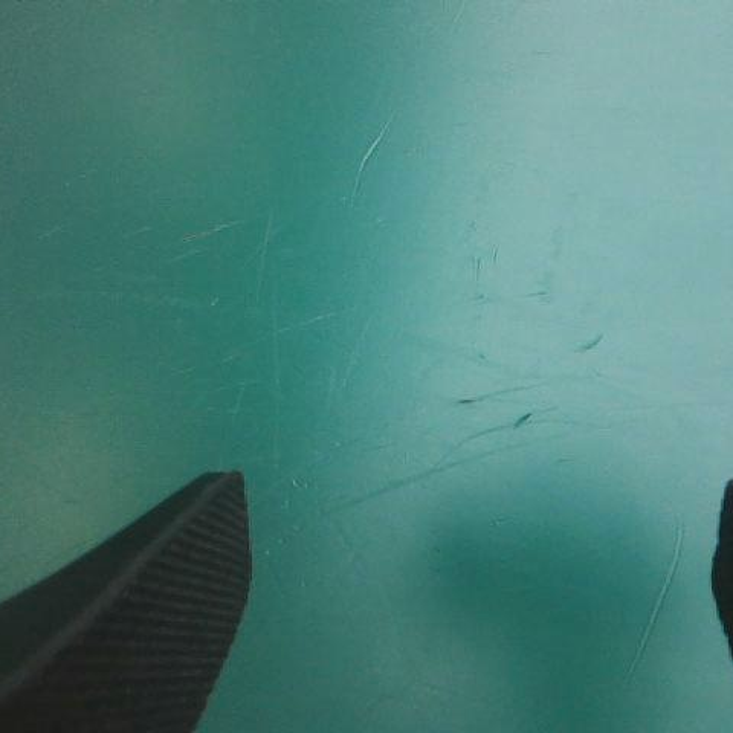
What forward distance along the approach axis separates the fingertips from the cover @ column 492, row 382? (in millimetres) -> Around 124 millimetres.
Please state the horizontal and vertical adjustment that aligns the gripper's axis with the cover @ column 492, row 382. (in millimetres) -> 4 millimetres right, 31 millimetres down.
